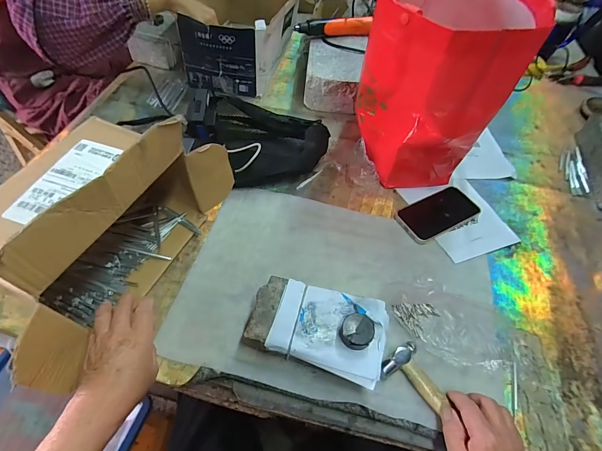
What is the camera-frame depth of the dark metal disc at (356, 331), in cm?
39.8
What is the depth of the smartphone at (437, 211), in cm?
57.4
